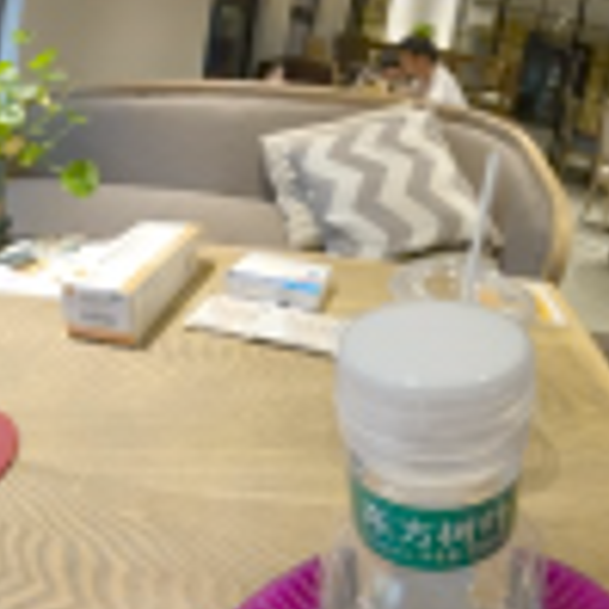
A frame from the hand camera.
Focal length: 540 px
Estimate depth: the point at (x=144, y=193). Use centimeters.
Maybe 148 centimeters.
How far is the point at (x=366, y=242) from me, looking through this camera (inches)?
Depth: 46 inches.
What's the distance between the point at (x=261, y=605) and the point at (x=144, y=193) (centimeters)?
roughly 149 centimeters
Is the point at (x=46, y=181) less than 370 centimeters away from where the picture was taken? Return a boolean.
True
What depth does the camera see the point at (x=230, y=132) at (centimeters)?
148 centimeters, roughly.
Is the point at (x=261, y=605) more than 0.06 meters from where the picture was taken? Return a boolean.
True
